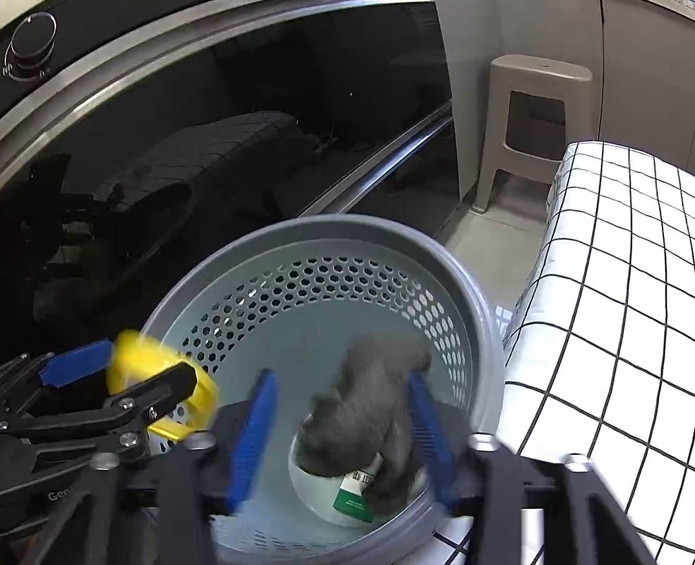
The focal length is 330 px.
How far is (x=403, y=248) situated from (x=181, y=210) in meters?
0.225

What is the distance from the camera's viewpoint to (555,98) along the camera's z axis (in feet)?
1.902

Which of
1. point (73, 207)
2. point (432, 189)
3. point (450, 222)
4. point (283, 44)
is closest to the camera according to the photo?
point (73, 207)

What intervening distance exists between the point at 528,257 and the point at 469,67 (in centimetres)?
51.8

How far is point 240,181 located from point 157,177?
9.8 cm

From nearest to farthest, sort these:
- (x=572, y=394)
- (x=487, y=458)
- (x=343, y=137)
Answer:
1. (x=487, y=458)
2. (x=572, y=394)
3. (x=343, y=137)

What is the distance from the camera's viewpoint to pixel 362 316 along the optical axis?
0.316 meters

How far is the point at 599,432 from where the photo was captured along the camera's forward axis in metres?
0.125

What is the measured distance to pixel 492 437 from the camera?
7.6 cm

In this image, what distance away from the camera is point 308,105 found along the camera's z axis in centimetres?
36.9

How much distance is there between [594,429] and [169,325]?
1.033ft

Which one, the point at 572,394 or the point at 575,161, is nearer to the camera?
the point at 572,394

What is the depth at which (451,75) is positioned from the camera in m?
0.599

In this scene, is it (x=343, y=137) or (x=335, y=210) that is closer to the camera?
(x=343, y=137)

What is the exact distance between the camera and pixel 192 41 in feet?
0.746

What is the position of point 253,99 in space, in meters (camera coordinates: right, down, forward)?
(-0.101, -0.202, 0.310)

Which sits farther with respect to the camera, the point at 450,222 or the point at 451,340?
the point at 450,222

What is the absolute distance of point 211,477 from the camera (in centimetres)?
6.3

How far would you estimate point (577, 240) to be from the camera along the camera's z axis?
221mm

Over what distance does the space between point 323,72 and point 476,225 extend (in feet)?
2.255

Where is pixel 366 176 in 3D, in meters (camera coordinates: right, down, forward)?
(0.031, -0.172, 0.517)

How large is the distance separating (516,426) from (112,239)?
351 mm

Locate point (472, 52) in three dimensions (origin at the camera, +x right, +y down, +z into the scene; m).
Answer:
(0.314, -0.584, 0.633)
